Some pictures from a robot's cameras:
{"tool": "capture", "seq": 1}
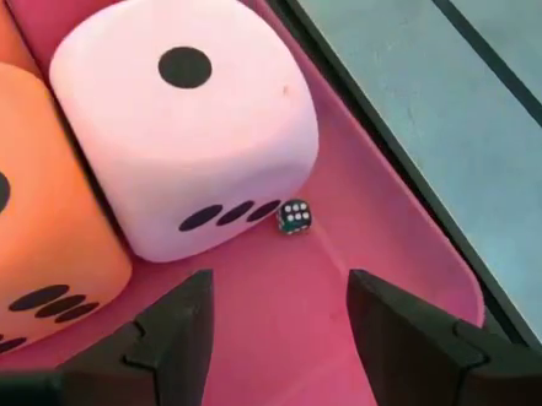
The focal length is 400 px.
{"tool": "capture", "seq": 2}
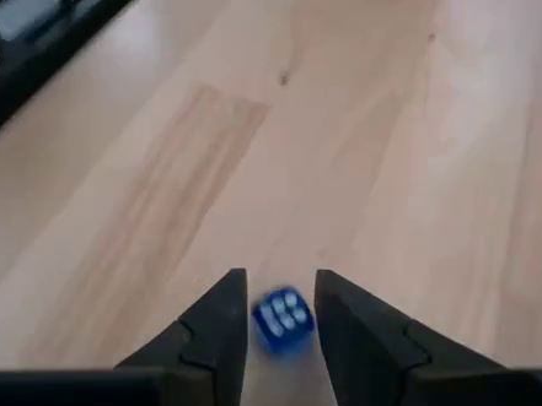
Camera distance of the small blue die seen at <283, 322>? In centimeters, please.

10.3 centimeters

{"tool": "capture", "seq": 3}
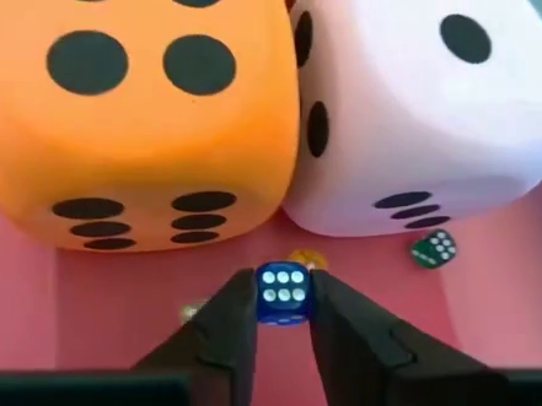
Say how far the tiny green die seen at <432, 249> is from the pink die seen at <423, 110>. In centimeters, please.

8.6 centimeters

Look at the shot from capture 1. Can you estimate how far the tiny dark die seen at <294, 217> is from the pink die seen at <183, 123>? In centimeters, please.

8.9 centimeters

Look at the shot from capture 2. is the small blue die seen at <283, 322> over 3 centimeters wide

no

